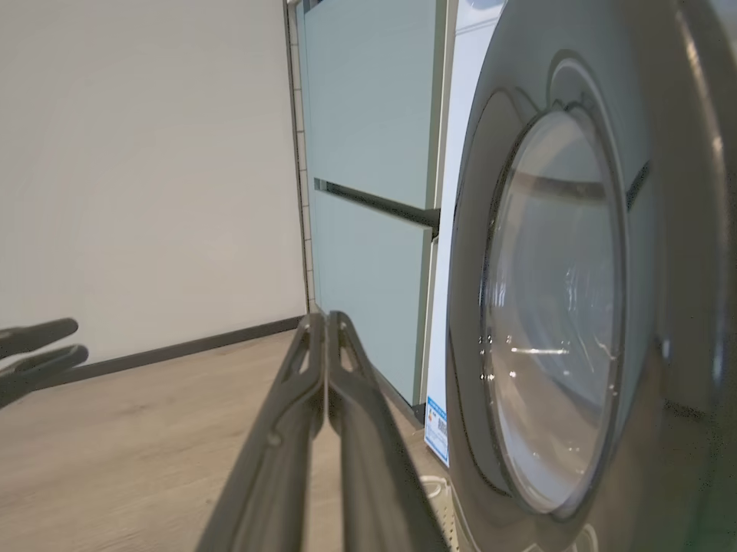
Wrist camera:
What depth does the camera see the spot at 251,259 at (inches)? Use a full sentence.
The spot at 251,259 sits 46 inches from the camera.
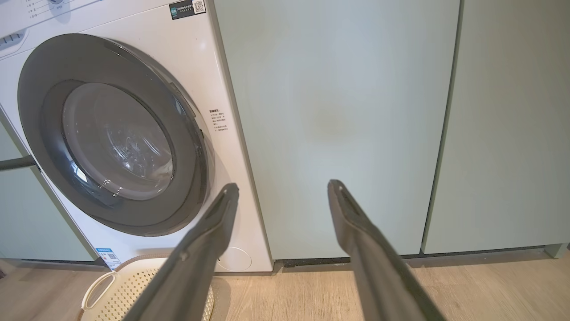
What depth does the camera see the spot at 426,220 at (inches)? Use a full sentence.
The spot at 426,220 sits 21 inches from the camera.
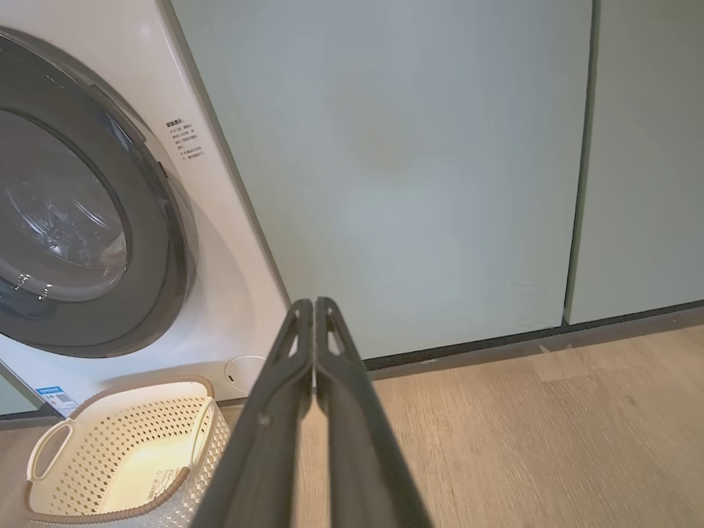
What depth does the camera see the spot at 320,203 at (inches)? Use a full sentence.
The spot at 320,203 sits 18 inches from the camera.
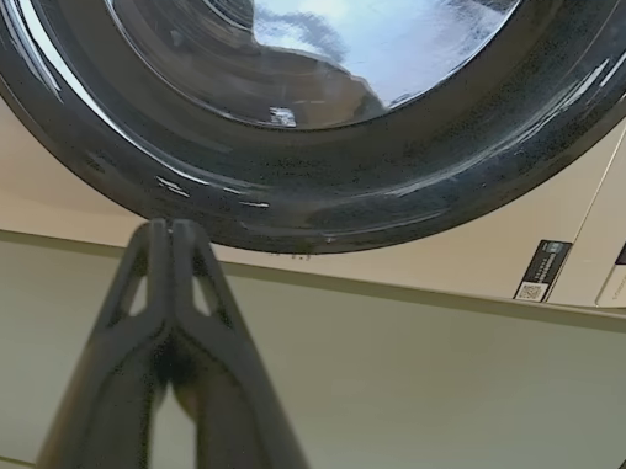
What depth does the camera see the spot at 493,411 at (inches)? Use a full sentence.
The spot at 493,411 sits 25 inches from the camera.
